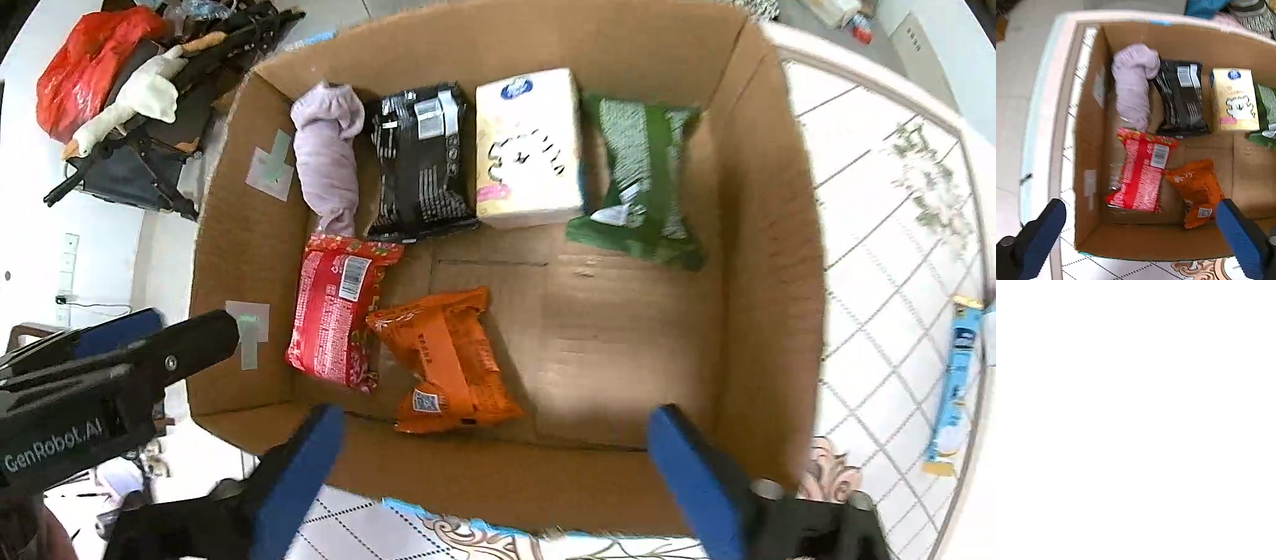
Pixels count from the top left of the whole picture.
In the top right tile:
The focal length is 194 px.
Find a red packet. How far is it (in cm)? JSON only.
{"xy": [1142, 173], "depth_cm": 22.4}
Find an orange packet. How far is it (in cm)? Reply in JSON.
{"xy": [1196, 191], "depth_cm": 21.8}
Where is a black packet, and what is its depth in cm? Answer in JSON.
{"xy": [1181, 97], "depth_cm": 24.6}
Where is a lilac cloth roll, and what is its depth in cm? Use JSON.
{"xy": [1132, 85], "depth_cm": 22.0}
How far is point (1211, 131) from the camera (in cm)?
26.2
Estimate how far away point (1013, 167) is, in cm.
92.1
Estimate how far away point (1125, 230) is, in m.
0.22
